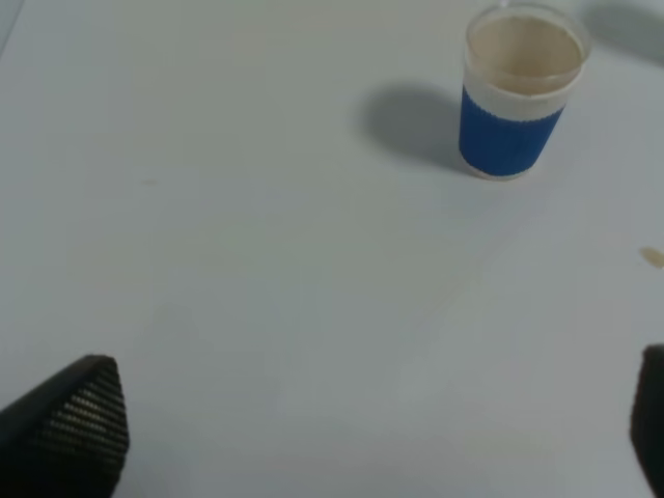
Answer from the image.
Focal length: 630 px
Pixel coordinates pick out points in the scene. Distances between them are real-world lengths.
* **the spot at (649, 133) distance from the spot at (283, 409):** 32.6 centimeters
* **the spot at (40, 161) distance from the spot at (631, 112):** 42.8 centimeters
* **the spot at (301, 243) distance from the spot at (375, 148):** 9.8 centimeters
* **the spot at (631, 112) observed depth:** 46.7 centimeters
* **the spot at (301, 243) depth estimate:** 40.3 centimeters
* **the spot at (40, 161) camera depth:** 45.3 centimeters
* **range to the spot at (649, 133):** 45.4 centimeters
